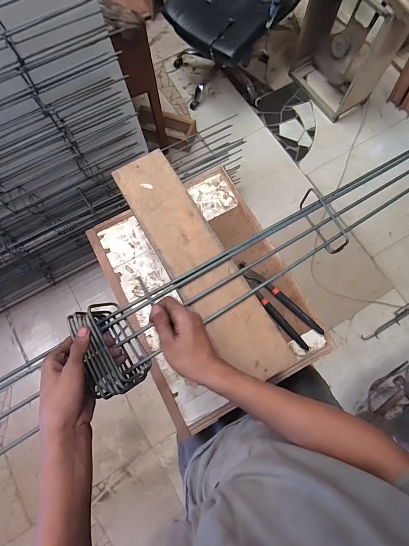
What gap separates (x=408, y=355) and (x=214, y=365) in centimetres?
153.3

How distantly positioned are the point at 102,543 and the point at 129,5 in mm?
2163

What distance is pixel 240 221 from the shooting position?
0.677 meters

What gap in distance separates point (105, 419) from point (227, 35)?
77.47 inches

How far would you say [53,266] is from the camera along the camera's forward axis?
61.02 inches

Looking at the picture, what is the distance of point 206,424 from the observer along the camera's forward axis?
22.61 inches

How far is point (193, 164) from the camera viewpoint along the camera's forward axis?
1.723 m

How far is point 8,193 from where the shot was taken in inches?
45.72

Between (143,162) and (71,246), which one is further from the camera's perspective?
(71,246)

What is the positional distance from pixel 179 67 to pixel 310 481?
2.382 meters

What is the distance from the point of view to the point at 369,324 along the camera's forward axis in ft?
4.920

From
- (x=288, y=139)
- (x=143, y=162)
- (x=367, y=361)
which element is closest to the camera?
(x=143, y=162)

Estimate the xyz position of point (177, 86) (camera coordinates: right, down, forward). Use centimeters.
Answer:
(-17.8, -125.1, 194.5)

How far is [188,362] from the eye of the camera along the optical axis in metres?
0.354

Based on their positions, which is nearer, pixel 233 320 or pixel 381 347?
pixel 233 320

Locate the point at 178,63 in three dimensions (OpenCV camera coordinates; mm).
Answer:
(-178, -1450, 2004)

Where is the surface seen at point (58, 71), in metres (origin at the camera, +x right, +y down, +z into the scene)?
(-0.466, -0.644, 0.927)

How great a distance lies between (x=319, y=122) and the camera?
1849 millimetres

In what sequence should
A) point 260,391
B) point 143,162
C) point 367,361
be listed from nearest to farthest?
1. point 260,391
2. point 143,162
3. point 367,361

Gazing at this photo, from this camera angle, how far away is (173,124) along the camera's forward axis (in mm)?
1765

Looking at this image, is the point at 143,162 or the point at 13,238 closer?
the point at 143,162

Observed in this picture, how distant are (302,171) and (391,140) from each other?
64.6 cm

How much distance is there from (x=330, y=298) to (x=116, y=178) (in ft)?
4.402
